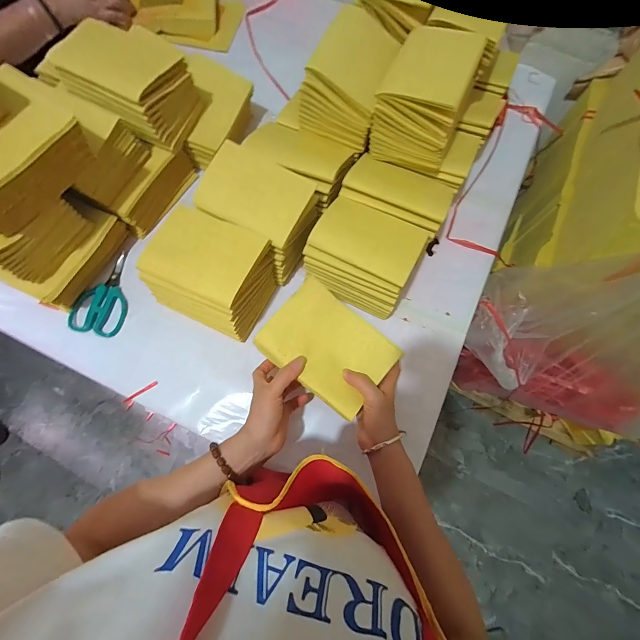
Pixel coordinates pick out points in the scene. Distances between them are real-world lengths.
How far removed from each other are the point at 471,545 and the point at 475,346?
109.5 centimetres

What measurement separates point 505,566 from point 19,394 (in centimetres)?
212.5

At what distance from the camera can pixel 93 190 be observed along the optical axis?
486 mm

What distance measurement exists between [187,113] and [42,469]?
1526mm

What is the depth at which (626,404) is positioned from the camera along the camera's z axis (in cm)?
57.3

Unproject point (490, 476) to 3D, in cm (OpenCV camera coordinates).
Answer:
(72.6, 66.6, 136.7)

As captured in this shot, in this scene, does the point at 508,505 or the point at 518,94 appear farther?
the point at 508,505

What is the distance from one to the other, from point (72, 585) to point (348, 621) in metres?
0.159

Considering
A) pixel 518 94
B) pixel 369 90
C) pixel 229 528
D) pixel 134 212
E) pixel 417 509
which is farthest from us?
pixel 518 94

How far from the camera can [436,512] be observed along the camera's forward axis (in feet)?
4.104

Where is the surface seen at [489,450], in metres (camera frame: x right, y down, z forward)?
(0.729, 0.561, 1.382)

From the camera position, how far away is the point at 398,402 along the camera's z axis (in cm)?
50.4

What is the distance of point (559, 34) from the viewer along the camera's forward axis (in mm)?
692

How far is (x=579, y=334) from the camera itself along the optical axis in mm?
526

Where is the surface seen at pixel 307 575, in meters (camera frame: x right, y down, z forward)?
(-0.008, 0.161, 0.203)

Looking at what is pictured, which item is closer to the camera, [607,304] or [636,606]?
[607,304]

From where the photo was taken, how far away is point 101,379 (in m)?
0.605

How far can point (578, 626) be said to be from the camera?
1245 mm

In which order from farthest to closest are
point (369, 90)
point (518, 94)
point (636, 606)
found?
point (636, 606)
point (518, 94)
point (369, 90)

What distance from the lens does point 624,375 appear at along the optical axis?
54.0 cm

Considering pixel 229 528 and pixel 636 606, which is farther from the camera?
pixel 636 606

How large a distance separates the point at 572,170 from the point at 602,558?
5.064 feet

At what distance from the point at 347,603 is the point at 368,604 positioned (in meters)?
0.013
